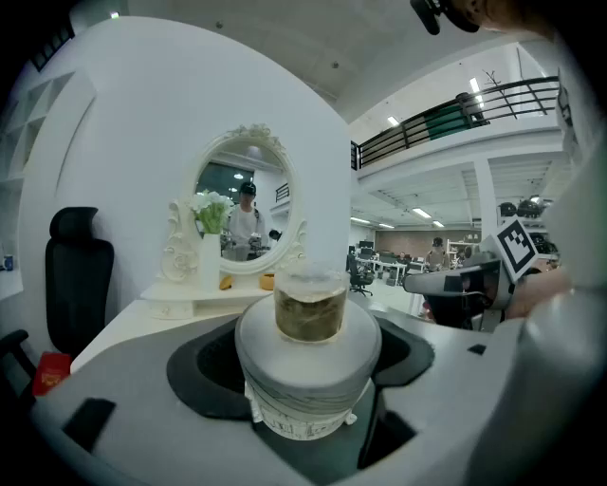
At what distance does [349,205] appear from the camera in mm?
961

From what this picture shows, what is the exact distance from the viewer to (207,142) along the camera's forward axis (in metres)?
0.459

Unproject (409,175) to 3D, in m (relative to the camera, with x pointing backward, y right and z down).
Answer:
(-2.140, 1.916, -1.246)

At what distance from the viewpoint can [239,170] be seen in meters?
0.604

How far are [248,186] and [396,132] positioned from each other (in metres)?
3.575

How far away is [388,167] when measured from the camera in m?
2.449

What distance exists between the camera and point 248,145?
22.86 inches

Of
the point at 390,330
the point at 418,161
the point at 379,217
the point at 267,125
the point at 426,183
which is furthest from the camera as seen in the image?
the point at 379,217

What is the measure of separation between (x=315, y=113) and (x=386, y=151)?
9.206ft

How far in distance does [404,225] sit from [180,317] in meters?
6.000

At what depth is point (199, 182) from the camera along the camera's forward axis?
1.622 feet

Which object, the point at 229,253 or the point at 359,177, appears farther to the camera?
the point at 359,177

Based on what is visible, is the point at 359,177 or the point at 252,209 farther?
the point at 359,177

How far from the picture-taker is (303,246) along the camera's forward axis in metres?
0.737

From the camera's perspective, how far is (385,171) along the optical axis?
252.3 centimetres

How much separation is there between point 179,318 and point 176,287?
0.407ft

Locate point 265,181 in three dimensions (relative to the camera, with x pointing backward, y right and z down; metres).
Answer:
(-0.681, -0.201, -0.311)

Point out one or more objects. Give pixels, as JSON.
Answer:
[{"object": "clear brownish cap", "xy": [310, 307]}]
